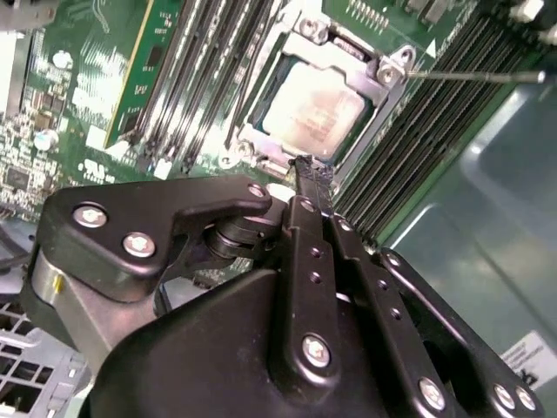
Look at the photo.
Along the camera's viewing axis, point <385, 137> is 194 mm out.
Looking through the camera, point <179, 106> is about 178 mm away.
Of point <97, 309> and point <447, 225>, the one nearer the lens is point <97, 309>.
